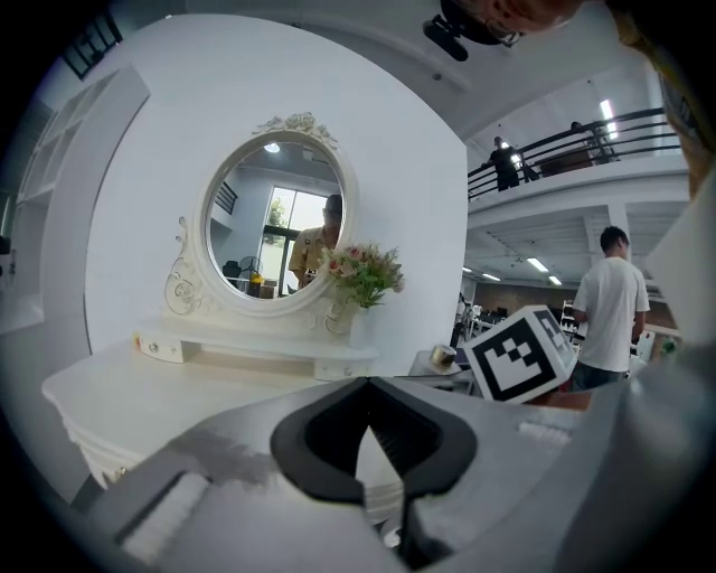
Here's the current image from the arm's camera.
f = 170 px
Give the depth of the spot at (356, 204) relative to the camera.
[A] 53 cm
[B] 25 cm
[C] 12 cm
Answer:
A
From where the camera is, is the spot at (236, 318) the more distant one compared to the spot at (517, 323)?
[A] Yes
[B] No
Answer:
A
Where along the depth axis is the spot at (467, 276), counting from the camera?
[A] 217 cm
[B] 869 cm
[C] 434 cm
Answer:
C
How much distance separates the camera from the spot at (305, 207)?
[A] 72 cm
[B] 51 cm
Answer:
B
